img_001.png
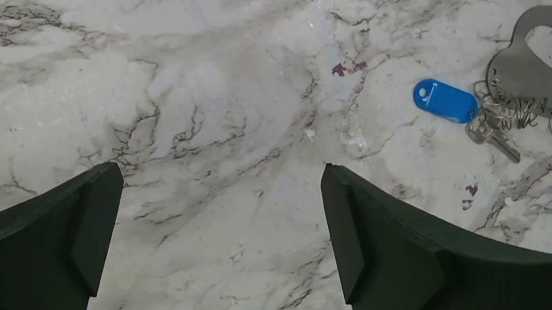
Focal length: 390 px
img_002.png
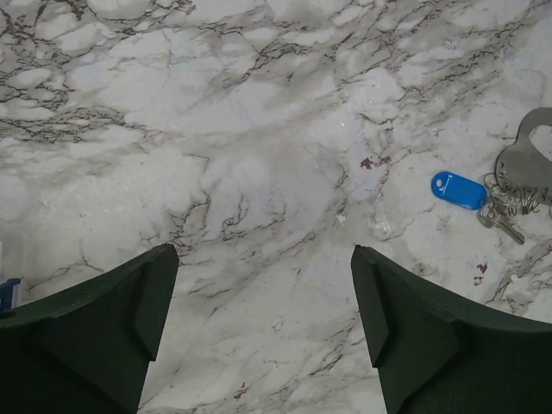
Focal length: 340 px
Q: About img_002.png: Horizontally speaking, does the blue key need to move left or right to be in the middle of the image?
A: Left.
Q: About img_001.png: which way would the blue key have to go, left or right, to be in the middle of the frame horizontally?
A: Left.
